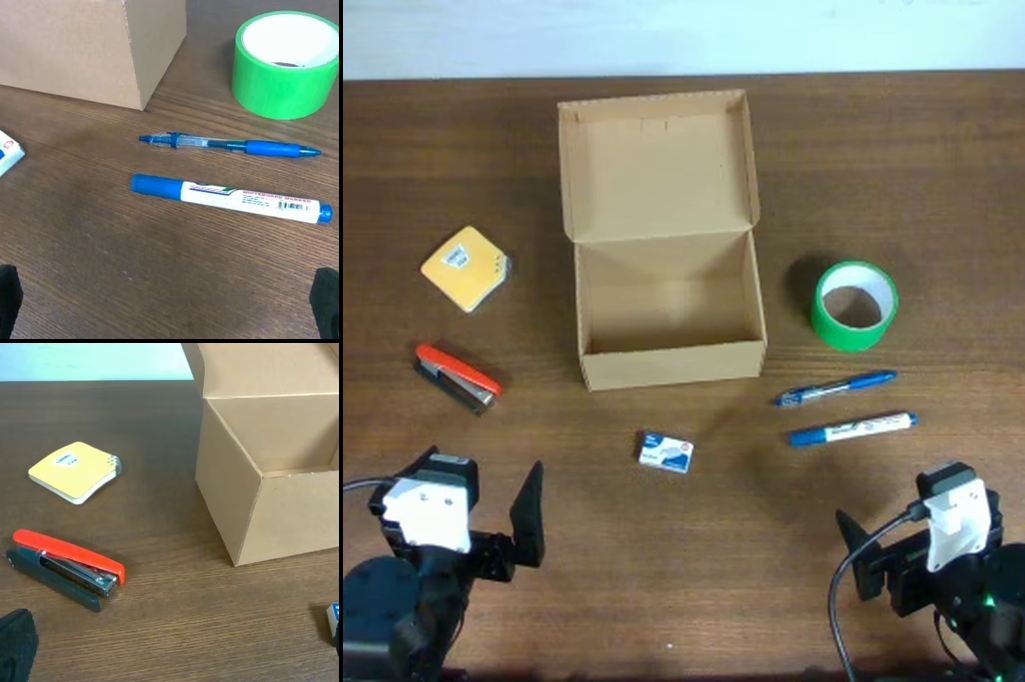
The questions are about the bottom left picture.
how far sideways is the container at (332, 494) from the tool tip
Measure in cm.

11.5 to the right

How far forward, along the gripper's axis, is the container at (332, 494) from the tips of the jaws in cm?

15.9

